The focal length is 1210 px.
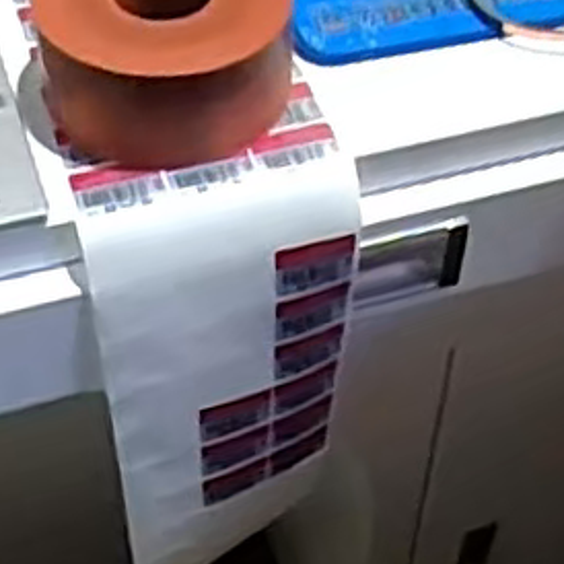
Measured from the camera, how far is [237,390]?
1.711ft

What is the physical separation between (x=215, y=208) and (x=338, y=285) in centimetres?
7.0

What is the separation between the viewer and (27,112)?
49.2 centimetres

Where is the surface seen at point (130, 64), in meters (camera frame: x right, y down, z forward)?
(-0.055, -0.079, 0.448)

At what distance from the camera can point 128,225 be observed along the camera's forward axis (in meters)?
0.455

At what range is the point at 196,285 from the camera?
1.551 feet

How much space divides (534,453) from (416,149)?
17.68 inches

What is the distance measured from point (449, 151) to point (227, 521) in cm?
22.8

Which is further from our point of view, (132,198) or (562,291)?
(562,291)

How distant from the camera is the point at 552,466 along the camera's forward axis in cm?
88.3

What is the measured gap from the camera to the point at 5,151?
0.471 meters

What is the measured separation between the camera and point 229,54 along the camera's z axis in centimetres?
45.7

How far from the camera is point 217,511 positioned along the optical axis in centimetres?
59.3

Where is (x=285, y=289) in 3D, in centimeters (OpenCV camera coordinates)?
(0.1, 0.3, 49.2)

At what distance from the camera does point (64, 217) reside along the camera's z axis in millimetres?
454

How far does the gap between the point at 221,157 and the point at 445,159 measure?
0.092 metres

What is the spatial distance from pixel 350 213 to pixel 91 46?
4.62 inches

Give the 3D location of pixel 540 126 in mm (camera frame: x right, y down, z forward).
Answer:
(108, -65, 508)

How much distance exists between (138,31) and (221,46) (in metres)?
0.031
